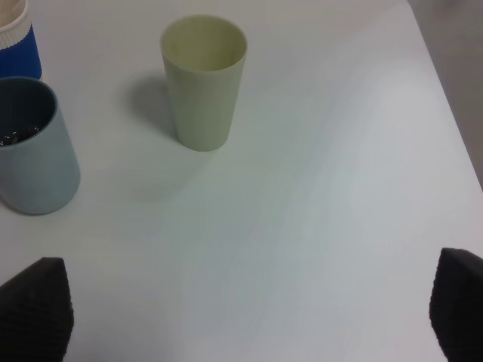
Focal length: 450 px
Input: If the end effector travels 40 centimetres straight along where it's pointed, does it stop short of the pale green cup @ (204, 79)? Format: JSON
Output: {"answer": false}
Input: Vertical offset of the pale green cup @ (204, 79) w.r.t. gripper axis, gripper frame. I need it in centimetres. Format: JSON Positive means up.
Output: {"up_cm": 1.4}
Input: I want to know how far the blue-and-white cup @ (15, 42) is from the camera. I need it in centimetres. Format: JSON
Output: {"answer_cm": 41.6}
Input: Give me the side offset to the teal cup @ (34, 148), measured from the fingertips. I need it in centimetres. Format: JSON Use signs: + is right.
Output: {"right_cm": -14.7}
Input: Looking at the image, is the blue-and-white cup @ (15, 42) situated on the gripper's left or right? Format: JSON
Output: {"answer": "left"}
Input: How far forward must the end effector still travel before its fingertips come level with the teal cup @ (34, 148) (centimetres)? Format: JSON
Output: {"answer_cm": 20.6}
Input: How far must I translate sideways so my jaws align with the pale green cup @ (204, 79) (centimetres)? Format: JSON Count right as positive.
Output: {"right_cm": -3.1}
